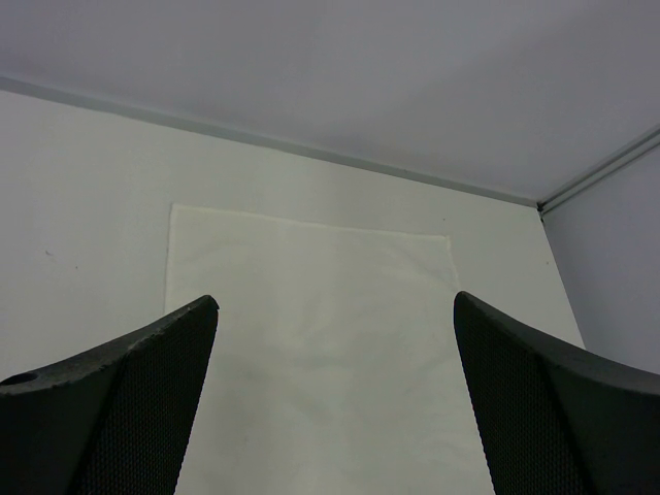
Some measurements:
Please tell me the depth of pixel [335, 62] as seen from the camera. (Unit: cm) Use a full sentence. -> Seen from the camera, pixel [335, 62] lies at a depth of 57.4 centimetres.
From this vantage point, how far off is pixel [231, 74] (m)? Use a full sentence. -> The distance from the camera to pixel [231, 74] is 0.577 metres.
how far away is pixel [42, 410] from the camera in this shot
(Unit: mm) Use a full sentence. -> In this image, the depth of pixel [42, 410] is roughly 61 millimetres.
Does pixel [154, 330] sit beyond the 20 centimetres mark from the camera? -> Nope.
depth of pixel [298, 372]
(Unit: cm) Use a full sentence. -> Seen from the camera, pixel [298, 372] lies at a depth of 53.1 centimetres.
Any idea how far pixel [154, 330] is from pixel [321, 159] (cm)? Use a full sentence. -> The straight-line distance between pixel [154, 330] and pixel [321, 159] is 65.4 centimetres.
